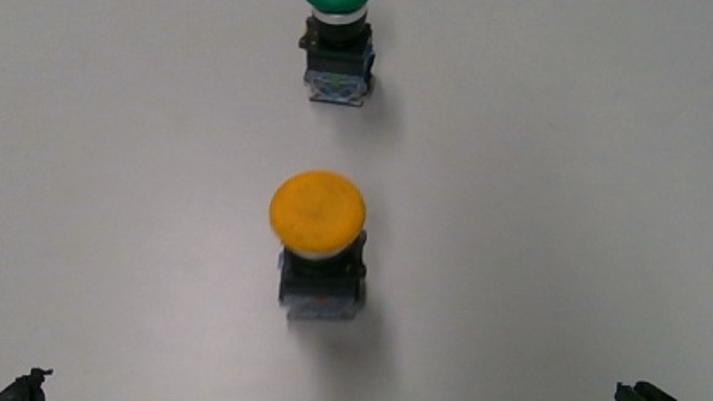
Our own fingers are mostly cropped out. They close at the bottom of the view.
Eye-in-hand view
How far is it from the fingertips to the yellow button at pixel 319,210? Reply in plain English.
That's about 17.0 cm.
